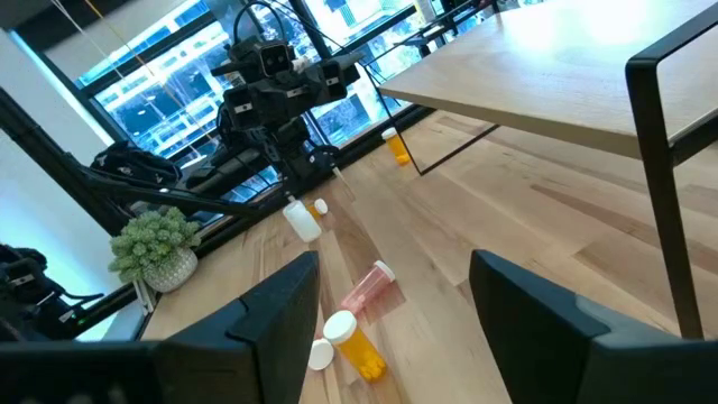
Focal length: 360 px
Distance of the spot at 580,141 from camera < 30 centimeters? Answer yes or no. yes
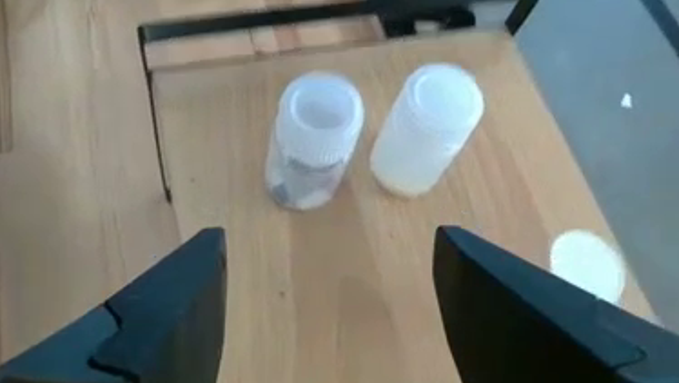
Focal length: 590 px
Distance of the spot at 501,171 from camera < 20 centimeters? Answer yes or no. no
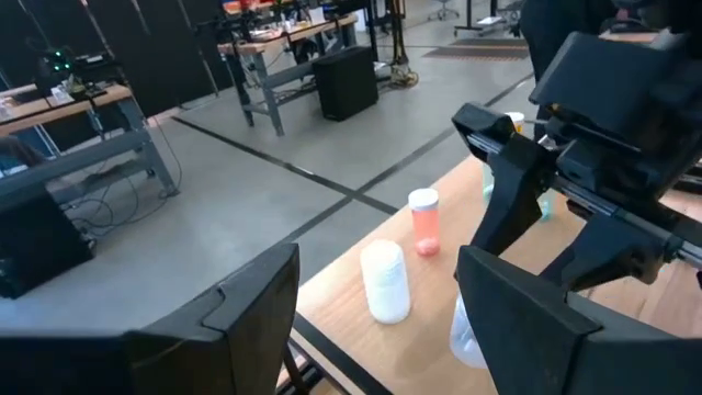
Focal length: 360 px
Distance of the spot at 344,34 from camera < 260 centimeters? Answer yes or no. no
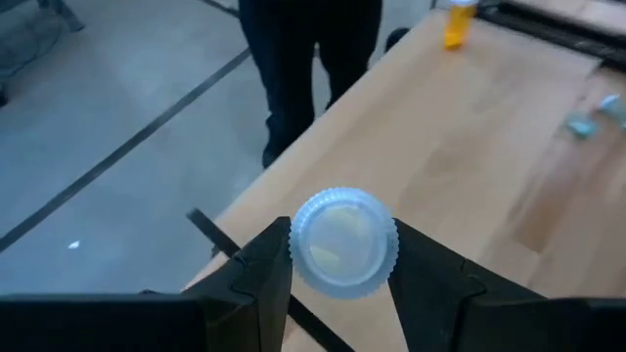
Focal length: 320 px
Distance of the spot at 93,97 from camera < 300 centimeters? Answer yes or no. yes
